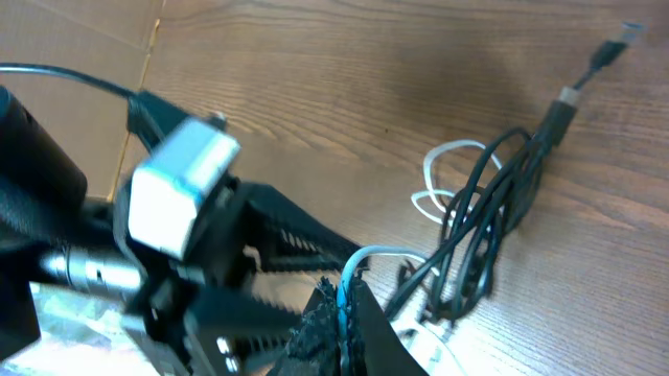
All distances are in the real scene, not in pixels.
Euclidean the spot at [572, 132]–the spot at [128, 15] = 91 centimetres.
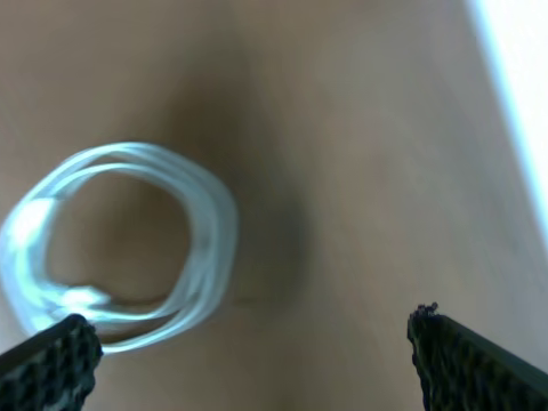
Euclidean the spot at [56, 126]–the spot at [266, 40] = 16 centimetres.
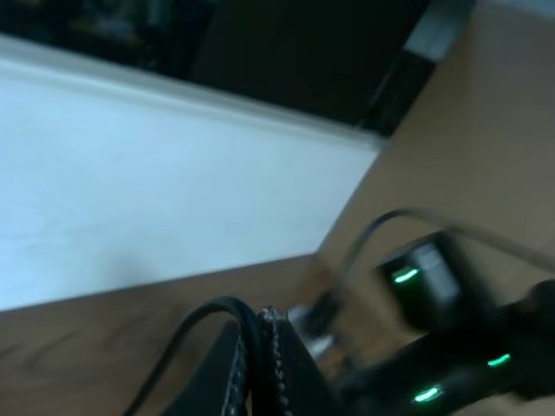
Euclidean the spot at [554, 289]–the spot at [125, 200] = 51 centimetres.
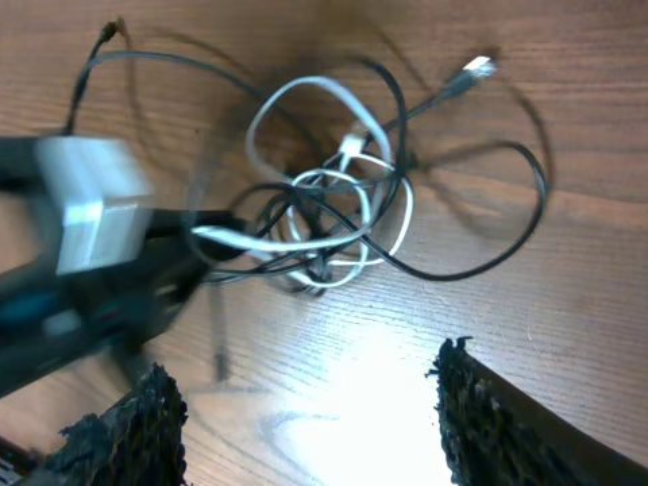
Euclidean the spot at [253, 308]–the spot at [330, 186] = 13 centimetres.
